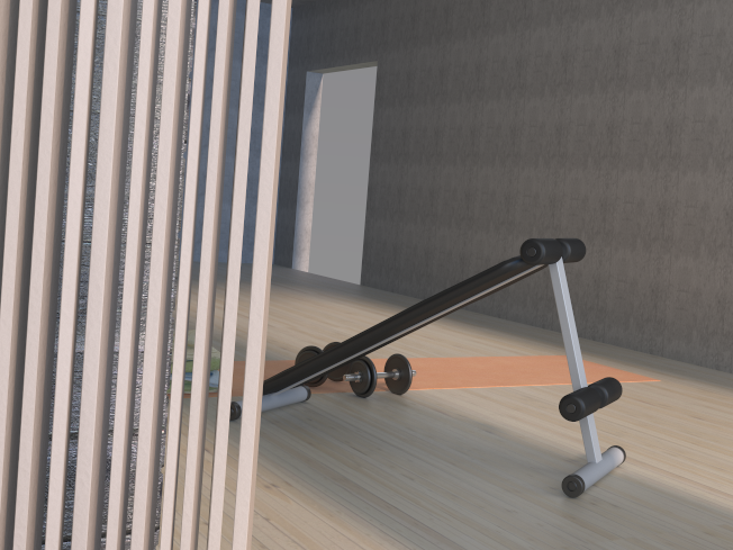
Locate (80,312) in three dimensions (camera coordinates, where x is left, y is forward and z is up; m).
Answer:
(0.43, 1.50, -0.06)

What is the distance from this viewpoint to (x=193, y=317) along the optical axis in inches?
242

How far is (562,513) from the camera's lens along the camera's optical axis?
2.82 metres

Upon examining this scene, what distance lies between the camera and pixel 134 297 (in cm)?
102

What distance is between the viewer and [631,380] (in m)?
5.10

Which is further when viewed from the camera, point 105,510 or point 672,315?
point 672,315

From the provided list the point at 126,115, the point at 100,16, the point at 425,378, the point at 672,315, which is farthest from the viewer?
the point at 672,315

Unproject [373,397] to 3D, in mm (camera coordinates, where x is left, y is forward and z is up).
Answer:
(-30, 4180, -509)

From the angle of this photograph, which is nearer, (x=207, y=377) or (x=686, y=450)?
(x=207, y=377)

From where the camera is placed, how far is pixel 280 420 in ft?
12.0

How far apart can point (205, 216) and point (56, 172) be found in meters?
0.16

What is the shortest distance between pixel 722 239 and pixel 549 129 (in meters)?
1.69

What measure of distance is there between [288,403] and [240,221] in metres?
2.83

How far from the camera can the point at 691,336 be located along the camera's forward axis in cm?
587

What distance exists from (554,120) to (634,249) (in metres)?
1.18

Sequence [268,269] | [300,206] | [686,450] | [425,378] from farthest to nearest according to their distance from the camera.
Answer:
[300,206], [425,378], [686,450], [268,269]

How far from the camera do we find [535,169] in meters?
7.09

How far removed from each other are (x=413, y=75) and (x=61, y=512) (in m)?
7.78

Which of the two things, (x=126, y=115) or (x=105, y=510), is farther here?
(x=105, y=510)

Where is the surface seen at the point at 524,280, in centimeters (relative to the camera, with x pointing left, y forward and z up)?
(-113, 718, -4)

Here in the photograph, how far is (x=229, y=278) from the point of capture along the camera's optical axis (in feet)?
3.52

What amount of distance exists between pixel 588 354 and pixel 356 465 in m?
3.08

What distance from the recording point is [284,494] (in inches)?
109
